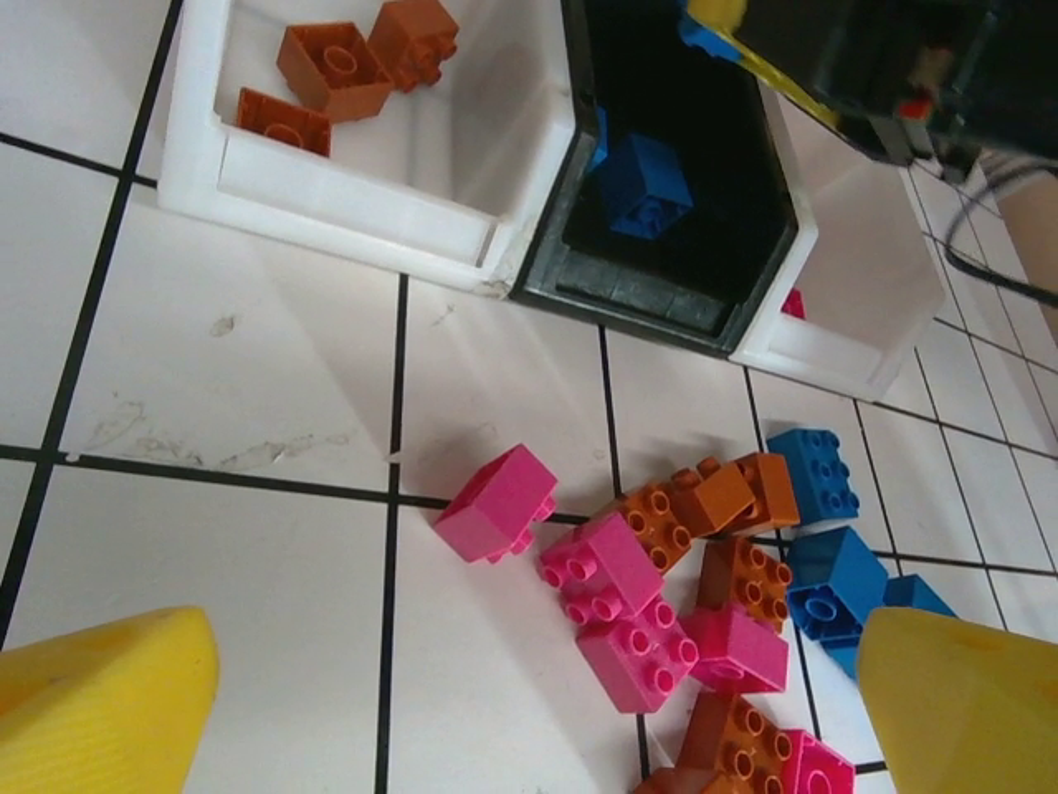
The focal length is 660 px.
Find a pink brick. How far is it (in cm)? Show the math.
Position in the image: (505, 497)
Edge pixels: (459, 553), (544, 468)
Apparent size = √((544 − 459)² + (553 − 468)²) = 120 px
Actual size ≈ 4.2 cm
Distance = focal length × actual size / apparent size = 660 × 4.2 / 120 = 23.1 cm
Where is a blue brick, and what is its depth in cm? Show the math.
Position in the image: (824, 495)
Edge pixels: (798, 429), (829, 520)
Apparent size = √((829 − 798)² + (520 − 429)²) = 96 px
Actual size ≈ 4.7 cm
Distance = focal length × actual size / apparent size = 660 × 4.7 / 96 = 32.3 cm
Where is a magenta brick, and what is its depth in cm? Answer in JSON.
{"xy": [600, 569], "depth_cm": 22.4}
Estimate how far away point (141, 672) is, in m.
0.077
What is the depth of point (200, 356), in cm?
20.9
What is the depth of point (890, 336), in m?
0.358
